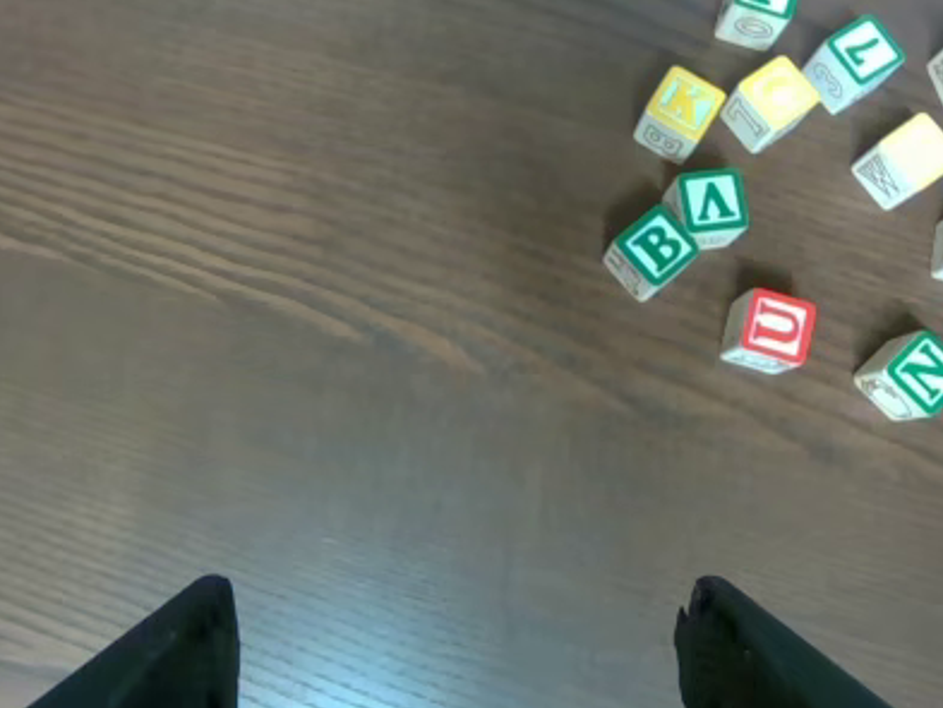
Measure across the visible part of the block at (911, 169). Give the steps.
Real size ≈ 3.0 cm
Endpoints: (888, 138), (925, 187)
Apparent size = √((925 - 888)² + (187 - 138)²) = 61 px
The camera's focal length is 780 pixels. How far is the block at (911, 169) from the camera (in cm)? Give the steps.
Distance = focal length × real size / apparent size = 780 × 3.0 / 61 = 38.4 cm
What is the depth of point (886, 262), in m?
0.39
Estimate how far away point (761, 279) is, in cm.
39.2
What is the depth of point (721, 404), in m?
0.38
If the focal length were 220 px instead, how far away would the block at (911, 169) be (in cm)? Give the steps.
Distance = focal length × real size / apparent size = 220 × 3.0 / 61 = 10.8 cm
